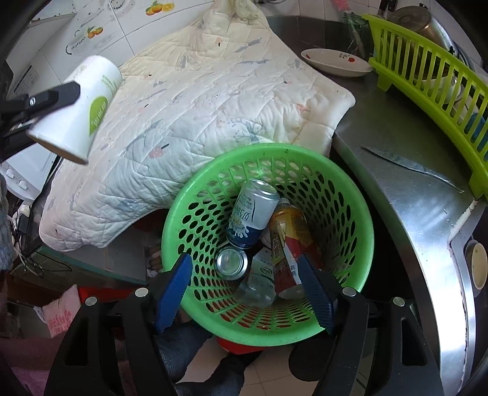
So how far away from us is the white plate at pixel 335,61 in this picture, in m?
Somewhere near 0.338m.
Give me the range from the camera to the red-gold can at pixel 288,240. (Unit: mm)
265mm or so.
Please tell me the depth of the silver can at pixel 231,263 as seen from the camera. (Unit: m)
I'd say 0.324m.
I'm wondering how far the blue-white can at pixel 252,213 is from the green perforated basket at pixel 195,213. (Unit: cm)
Around 8.9cm.
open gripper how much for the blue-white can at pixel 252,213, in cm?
Maybe 6.2cm.
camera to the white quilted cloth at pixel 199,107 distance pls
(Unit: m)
0.299m or so.
